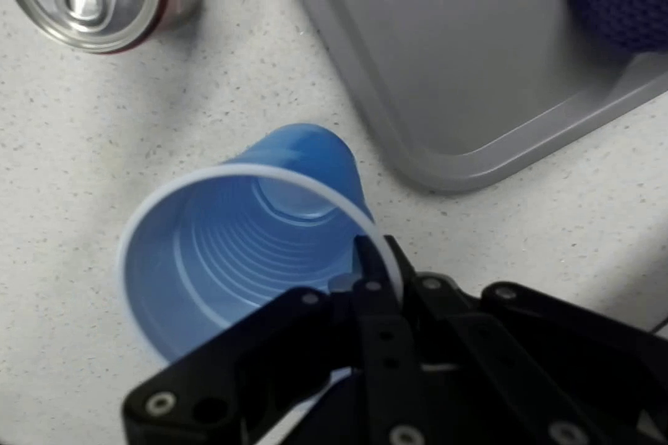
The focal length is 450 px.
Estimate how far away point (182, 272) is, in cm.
19.0
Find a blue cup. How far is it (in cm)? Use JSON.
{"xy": [192, 260], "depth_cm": 19.6}
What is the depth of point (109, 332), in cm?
35.4
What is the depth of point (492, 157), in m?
0.296
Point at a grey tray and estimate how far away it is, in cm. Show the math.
Pixel: (480, 79)
Edge pixels: (351, 95), (656, 95)
Size in pixels = 656 - 351 = 305 px
Physical size: about 18.8 cm
Depth = focal length * physical size / size in pixels = 450 * 18.8 / 305 = 27.7 cm
